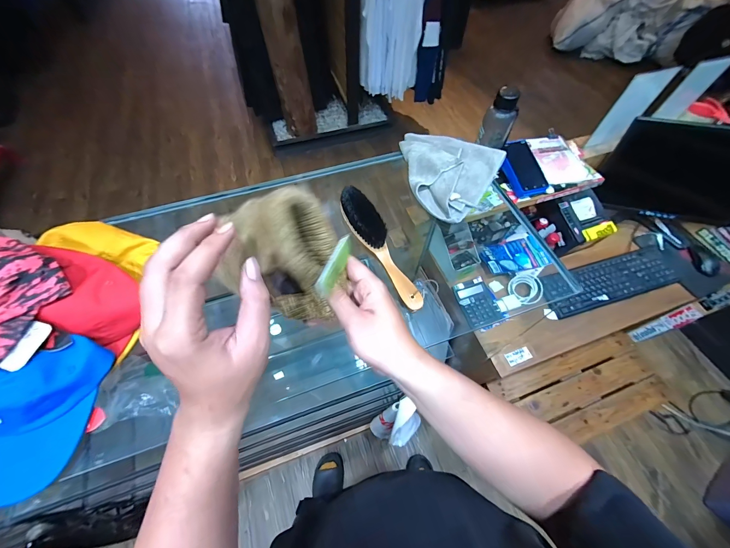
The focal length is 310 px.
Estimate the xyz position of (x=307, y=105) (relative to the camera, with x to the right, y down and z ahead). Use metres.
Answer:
(-0.437, -1.274, 2.339)

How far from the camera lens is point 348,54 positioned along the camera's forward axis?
220.7 centimetres

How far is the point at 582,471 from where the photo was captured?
0.333m

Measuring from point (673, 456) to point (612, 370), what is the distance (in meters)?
0.862

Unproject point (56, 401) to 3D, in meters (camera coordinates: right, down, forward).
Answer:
(-0.366, 0.151, 0.366)

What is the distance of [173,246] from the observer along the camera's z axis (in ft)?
0.741

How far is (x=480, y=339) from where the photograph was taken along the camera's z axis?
2.895ft

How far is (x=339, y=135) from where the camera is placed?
8.760ft

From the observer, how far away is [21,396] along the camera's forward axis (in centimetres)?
34.4

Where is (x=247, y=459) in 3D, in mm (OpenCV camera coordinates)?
(-391, 616, 1028)

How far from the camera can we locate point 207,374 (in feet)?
0.763

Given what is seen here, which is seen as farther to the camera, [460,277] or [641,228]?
[641,228]

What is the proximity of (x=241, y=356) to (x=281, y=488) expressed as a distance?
1474 millimetres

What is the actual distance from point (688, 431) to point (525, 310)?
1468mm

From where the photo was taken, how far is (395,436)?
98.6 centimetres

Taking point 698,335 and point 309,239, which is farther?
point 698,335

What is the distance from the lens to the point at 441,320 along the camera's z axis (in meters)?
1.012

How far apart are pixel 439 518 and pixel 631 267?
3.497 ft

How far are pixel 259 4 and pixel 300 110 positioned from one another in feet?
2.128

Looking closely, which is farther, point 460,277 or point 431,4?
point 431,4

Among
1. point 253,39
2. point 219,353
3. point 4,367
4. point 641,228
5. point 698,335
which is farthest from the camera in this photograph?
point 253,39

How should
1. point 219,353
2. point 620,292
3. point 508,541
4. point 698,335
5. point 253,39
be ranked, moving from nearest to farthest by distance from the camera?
1. point 219,353
2. point 508,541
3. point 620,292
4. point 698,335
5. point 253,39

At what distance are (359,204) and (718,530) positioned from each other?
6.909ft
